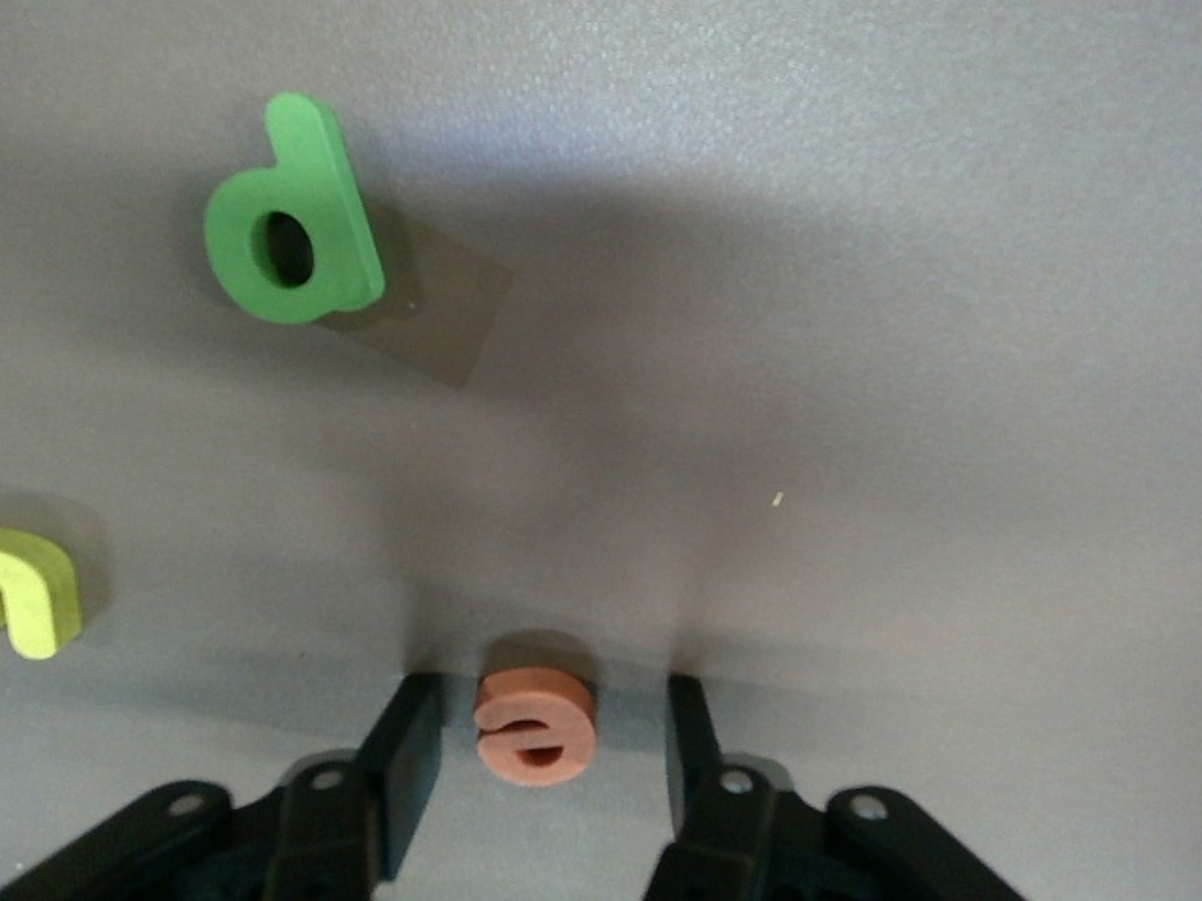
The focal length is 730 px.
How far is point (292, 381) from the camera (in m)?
0.13
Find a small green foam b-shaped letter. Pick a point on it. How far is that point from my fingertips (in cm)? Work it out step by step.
Where the fingertips would meet: at (557, 717), depth: about 16.4 cm
Small green foam b-shaped letter: at (310, 186), depth: about 11.0 cm
Ahead = object depth - fingertip depth = 11.0 - 16.4 = -5.4 cm
Right of the fingertips: about -3.4 cm
Down from the fingertips: about -10.0 cm
Straight-line distance = sqrt(ahead^2 + right^2 + down^2) = sqrt((-5.4)^2 + (-3.4)^2 + (-10.0)^2) = 11.9 cm
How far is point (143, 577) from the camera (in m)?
0.14
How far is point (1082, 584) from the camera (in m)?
0.14
